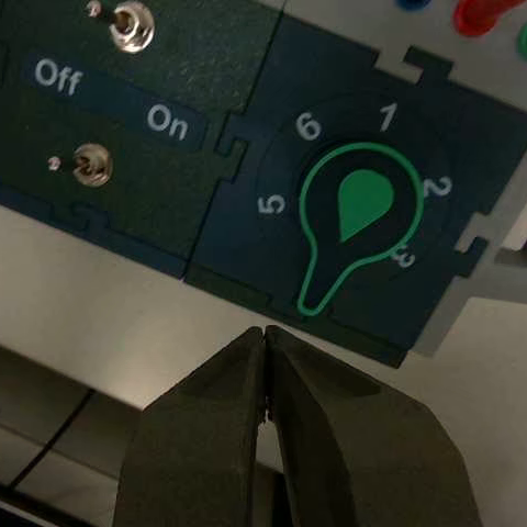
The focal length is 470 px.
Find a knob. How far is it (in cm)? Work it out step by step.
Position in the image: (360, 214)
Edges: (302, 228), (416, 229)
Apparent size = √((416 − 302)² + (229 − 228)²) = 114 px
True size ≈ 3.9 cm
Depth = focal length × true size ÷ apparent size = 470 × 3.9 ÷ 114 = 16.1 cm
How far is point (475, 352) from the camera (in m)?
0.28
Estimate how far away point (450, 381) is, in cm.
29.2
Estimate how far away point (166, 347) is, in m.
0.31
